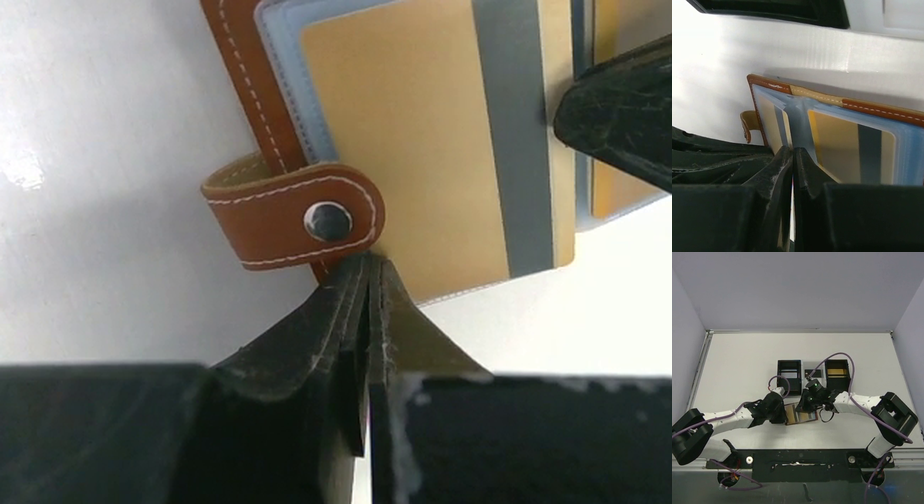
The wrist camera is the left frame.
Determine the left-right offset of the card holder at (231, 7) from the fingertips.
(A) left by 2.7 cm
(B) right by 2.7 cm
A
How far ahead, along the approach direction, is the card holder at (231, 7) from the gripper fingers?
2.2 cm
